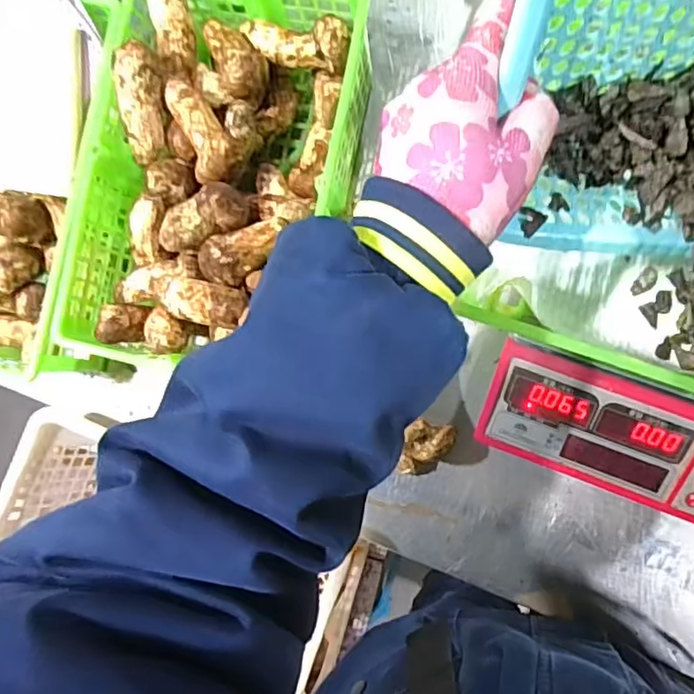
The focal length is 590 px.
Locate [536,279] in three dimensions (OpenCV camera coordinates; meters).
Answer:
(0.143, -0.050, 0.430)

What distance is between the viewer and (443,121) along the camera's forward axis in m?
0.253

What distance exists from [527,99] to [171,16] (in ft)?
1.339

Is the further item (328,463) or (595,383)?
(595,383)

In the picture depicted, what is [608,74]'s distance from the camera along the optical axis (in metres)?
0.327

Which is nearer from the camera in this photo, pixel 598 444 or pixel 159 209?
pixel 598 444

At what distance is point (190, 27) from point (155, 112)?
0.083 meters

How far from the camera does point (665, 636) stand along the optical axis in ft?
1.535

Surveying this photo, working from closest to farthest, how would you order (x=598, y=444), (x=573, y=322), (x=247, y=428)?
(x=247, y=428)
(x=573, y=322)
(x=598, y=444)

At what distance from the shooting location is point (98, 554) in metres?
0.240

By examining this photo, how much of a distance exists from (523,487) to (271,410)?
13.84 inches

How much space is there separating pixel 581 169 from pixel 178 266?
35.3 cm

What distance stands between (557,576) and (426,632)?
17.0cm

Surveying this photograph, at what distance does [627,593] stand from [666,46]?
42.4 centimetres

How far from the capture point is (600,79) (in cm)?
32.9

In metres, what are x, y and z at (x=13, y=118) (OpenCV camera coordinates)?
(-0.329, -0.225, 0.656)

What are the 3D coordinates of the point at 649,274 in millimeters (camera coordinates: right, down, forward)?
(218, -52, 403)

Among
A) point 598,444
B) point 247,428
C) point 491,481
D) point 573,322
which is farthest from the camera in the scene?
point 491,481

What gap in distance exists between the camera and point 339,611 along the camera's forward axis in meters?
0.664

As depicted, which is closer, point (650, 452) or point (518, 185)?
point (518, 185)

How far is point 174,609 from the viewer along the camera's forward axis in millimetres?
242

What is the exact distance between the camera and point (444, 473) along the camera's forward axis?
0.534 m

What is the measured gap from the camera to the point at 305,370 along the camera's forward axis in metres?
0.233
